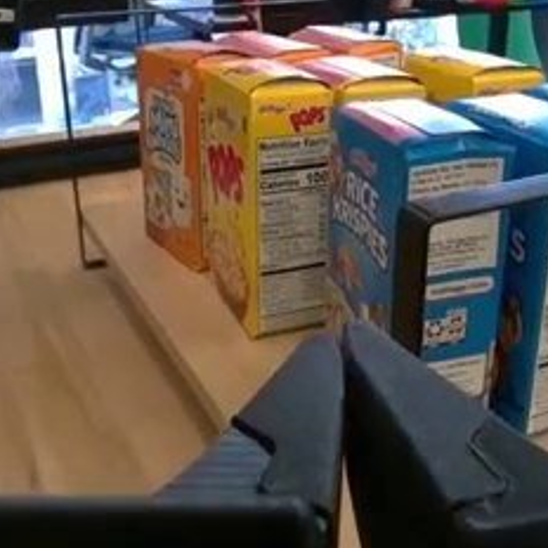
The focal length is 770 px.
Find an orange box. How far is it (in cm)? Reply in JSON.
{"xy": [171, 64], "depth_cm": 42.4}
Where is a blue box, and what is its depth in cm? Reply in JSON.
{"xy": [412, 152], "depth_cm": 26.0}
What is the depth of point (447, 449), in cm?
6.8
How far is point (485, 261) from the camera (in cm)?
27.1
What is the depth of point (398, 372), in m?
0.09
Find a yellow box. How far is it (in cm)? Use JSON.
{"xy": [265, 100], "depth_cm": 33.8}
